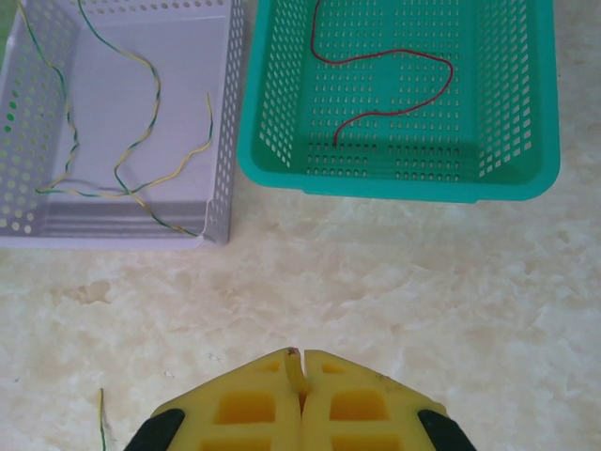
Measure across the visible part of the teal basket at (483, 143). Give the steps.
True span ≈ 26.1 cm
Edges: (245, 101), (557, 101)
Span in pixels = 557 - 245 = 312 px
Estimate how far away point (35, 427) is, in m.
0.40
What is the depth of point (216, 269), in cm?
41.0
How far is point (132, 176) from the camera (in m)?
0.45
